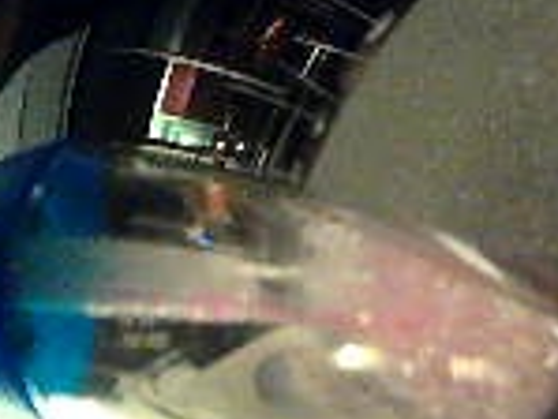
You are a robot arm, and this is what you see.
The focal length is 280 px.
- Give me the depth of the point at column 514, row 170. I need it in inches. Leave out the unit.
= 5.1
- Give me the depth of the point at column 458, row 136. I need it in inches. Leave out the unit.
= 6.9
- Give me the depth of the point at column 518, row 162. I need it in inches. Leave out the unit.
= 5.0
- Give me the depth of the point at column 481, row 158. I need it in inches. Leave out the unit.
= 6.0
- Give me the depth of the point at column 518, row 252. I need it in inches. Leave out the unit.
= 4.5
- Give me the depth of the point at column 556, row 196. I need it in inches. Leave out the unit.
= 4.0
- Tell me the distance between the point at column 398, row 84 and the point at column 518, row 162. I need it in inches. Leave out the unit.
= 6.3
